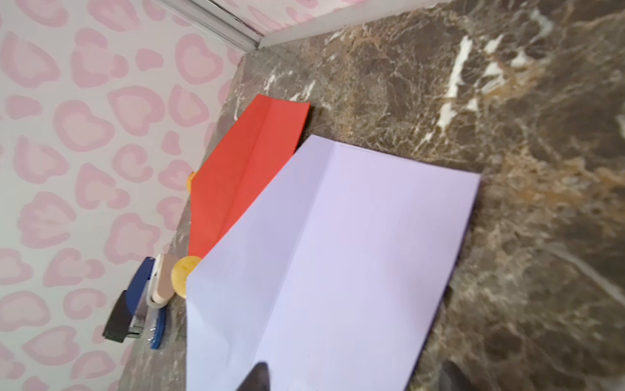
the lilac envelope seen at (x=333, y=258) depth: 6.4 inches
pixel (x=574, y=353) depth: 2.8 inches
pixel (x=281, y=365) depth: 6.9 inches
pixel (x=17, y=271) depth: 22.2 inches
pixel (x=591, y=356) depth: 2.7 inches
